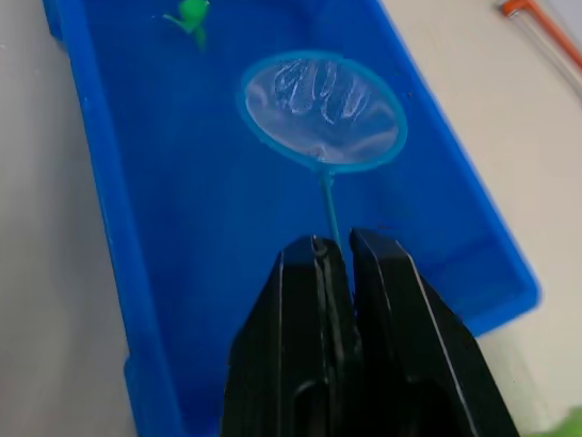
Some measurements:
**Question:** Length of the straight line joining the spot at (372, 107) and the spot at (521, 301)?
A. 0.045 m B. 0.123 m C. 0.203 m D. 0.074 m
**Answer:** B

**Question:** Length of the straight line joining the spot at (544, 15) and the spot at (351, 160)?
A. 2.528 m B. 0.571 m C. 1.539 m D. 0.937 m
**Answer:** B

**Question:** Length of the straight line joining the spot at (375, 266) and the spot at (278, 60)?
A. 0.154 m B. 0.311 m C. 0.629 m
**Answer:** A

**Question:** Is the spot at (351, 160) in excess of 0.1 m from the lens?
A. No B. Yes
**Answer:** B

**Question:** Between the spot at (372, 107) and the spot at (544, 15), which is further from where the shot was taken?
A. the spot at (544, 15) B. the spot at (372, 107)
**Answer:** A

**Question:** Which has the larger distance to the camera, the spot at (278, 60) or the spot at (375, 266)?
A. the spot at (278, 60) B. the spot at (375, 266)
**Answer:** A

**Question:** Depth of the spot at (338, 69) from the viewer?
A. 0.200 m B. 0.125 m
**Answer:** A

